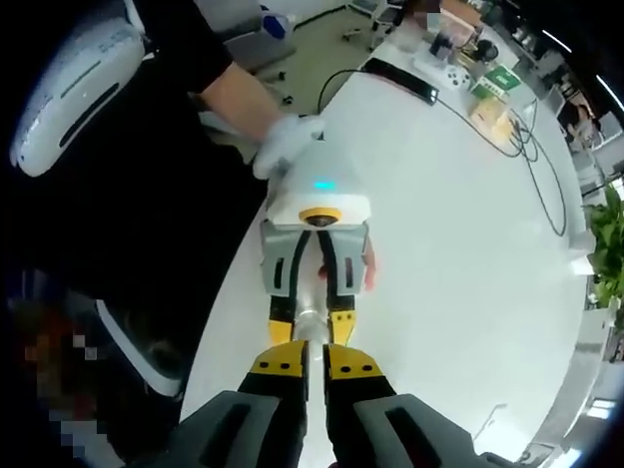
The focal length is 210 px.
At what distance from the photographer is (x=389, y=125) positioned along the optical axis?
0.294 metres

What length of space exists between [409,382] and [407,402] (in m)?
0.250

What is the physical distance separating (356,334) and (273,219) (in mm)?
174

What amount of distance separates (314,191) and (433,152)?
0.285m

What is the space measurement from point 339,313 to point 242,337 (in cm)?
12.8

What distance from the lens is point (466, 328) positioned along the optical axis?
0.765 feet

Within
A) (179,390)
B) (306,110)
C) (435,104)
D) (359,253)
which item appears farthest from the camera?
(306,110)

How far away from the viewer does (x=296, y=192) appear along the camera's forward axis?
4.65 inches

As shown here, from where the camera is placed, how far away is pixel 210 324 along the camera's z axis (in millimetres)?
218

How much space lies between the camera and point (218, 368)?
206 mm

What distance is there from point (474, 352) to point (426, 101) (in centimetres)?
46.8

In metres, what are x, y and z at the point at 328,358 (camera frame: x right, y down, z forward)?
(0.007, 0.057, 0.085)

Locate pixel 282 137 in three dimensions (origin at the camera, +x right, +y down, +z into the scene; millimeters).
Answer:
(-19, -61, 123)

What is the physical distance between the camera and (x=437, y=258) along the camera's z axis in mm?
254

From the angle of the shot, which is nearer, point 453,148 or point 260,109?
point 260,109

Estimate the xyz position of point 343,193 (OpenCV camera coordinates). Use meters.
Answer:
(0.018, -0.023, 0.119)

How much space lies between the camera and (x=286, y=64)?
131.5 cm

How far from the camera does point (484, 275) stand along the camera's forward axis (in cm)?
25.2

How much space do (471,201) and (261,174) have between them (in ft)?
1.083

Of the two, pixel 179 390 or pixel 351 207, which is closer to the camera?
pixel 351 207

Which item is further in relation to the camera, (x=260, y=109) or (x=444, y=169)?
(x=444, y=169)

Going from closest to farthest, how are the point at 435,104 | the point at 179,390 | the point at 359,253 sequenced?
the point at 359,253
the point at 179,390
the point at 435,104

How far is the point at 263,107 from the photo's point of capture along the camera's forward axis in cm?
25.5
